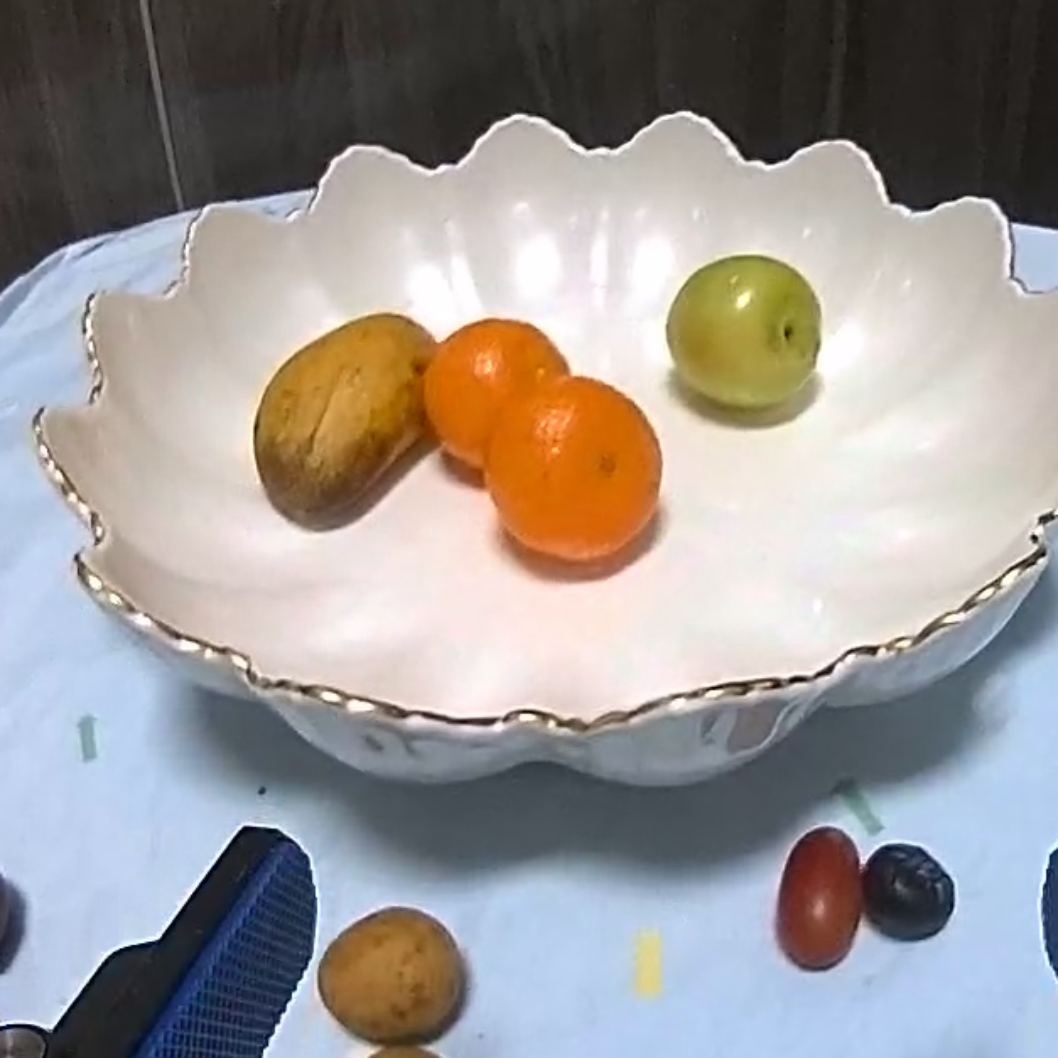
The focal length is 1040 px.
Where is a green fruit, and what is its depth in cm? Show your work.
Position in the image: (743, 333)
Endpoints: (744, 255), (744, 419)
Apparent span = 419 - 255 = 164 px
True span: about 5.0 cm
Distance from the camera = focal length * true span / apparent span = 1040 * 5.0 / 164 = 31.7 cm
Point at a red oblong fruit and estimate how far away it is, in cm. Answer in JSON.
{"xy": [819, 898], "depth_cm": 19.7}
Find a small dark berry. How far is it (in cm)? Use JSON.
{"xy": [908, 890], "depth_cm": 19.6}
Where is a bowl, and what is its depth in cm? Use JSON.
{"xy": [1018, 417], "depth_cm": 27.4}
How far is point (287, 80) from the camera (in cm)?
50.4
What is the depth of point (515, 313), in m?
0.366
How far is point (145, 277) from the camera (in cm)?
41.8
